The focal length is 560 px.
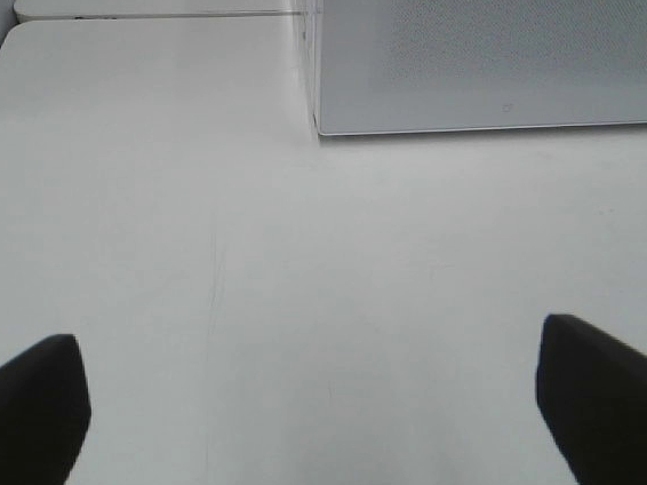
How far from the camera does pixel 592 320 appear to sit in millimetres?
434

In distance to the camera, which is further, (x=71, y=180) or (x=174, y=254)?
(x=71, y=180)

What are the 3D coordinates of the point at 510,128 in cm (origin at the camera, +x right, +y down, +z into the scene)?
(18.5, -11.3, 56.2)

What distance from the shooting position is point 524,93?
530 mm

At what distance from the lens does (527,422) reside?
15.11 inches

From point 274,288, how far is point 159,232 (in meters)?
0.119

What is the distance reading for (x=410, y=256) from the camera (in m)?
0.472

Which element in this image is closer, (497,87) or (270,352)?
(270,352)

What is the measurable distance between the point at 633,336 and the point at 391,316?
0.582 feet

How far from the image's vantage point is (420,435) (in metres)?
0.377

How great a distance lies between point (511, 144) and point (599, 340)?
1.606 feet

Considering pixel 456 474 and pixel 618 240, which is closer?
pixel 456 474

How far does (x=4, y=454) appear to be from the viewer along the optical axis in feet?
0.302

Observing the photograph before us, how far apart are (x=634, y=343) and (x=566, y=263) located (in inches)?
3.10

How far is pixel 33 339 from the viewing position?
422mm

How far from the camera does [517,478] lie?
14.19 inches

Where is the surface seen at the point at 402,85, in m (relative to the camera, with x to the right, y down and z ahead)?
(0.072, -0.143, 0.512)

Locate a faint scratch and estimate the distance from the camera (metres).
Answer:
[215,287], 0.452 metres
